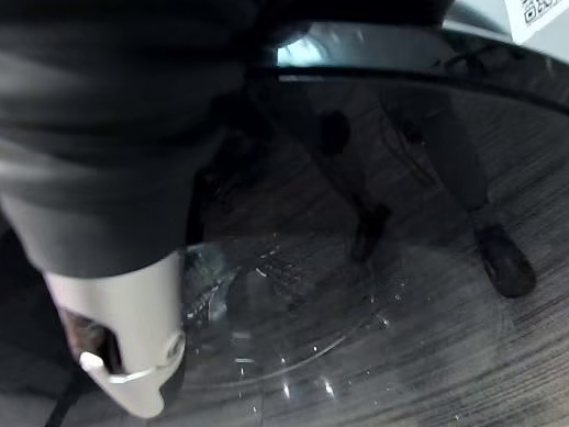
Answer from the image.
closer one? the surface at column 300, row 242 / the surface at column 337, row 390 The surface at column 300, row 242
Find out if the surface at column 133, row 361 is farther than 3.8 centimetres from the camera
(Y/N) Y
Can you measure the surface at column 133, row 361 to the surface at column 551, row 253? About 11.2 centimetres
